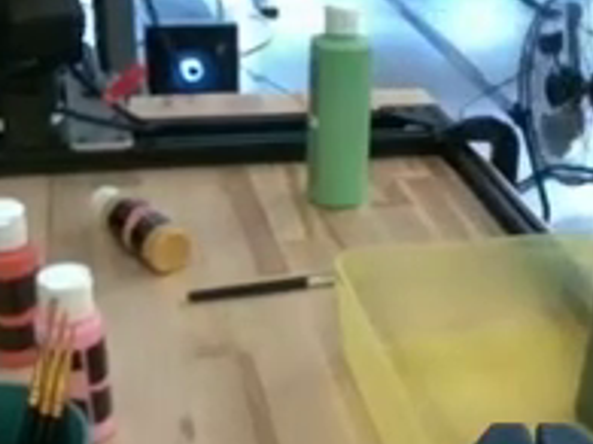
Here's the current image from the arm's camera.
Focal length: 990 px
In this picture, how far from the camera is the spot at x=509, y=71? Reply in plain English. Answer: The distance from the camera to the spot at x=509, y=71 comes out to 3.72 m.
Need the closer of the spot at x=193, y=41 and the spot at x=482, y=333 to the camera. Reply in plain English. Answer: For the spot at x=193, y=41 versus the spot at x=482, y=333, closer to the camera is the spot at x=482, y=333.
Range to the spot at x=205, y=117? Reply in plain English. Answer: The image puts the spot at x=205, y=117 at a depth of 0.96 m.
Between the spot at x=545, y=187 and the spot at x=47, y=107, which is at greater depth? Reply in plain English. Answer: In terms of distance to the camera, between the spot at x=545, y=187 and the spot at x=47, y=107 the larger belongs to the spot at x=545, y=187.
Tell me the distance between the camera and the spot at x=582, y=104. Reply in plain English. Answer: From the lens, the spot at x=582, y=104 is about 2.69 m away.
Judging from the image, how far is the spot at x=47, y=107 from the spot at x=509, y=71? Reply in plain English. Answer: Measured in 3D, the distance from the spot at x=47, y=107 to the spot at x=509, y=71 is 3.07 m.
